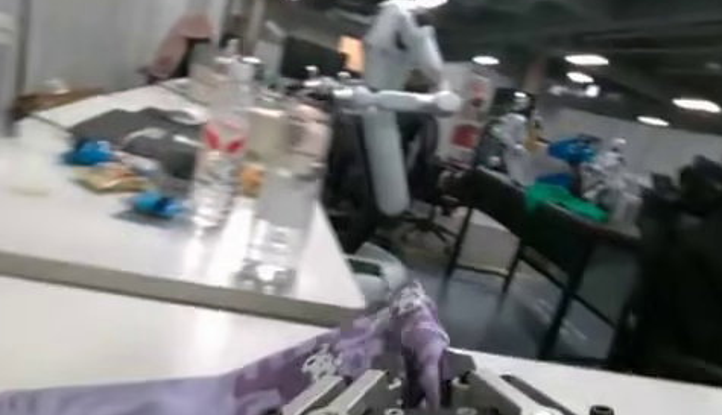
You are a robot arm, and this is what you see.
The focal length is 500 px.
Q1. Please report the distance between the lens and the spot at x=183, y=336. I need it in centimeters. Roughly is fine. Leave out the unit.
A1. 42

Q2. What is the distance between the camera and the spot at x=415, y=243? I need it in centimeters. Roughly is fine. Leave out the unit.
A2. 389

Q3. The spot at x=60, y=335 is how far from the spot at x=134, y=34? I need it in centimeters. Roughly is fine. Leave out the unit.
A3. 447

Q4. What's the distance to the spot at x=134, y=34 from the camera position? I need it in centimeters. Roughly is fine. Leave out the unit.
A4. 427

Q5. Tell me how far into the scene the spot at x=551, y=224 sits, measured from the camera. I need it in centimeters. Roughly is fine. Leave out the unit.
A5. 237

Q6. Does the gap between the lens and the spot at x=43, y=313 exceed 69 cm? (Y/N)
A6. N

